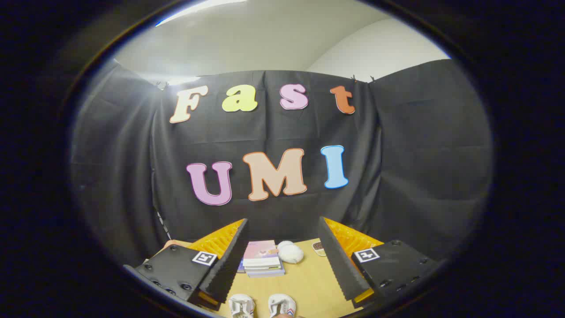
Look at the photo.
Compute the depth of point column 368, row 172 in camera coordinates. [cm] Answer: around 90.4 centimeters
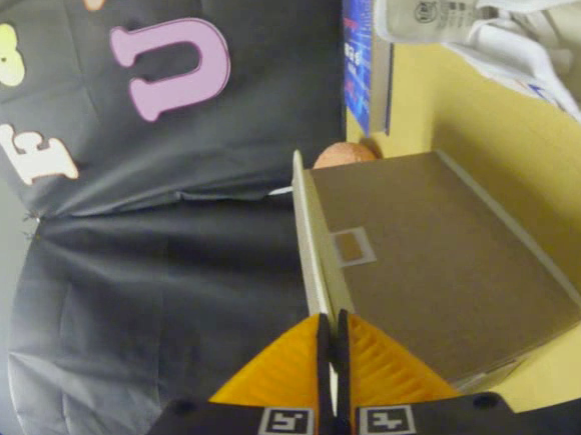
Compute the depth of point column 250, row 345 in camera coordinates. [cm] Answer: around 71.6 centimeters
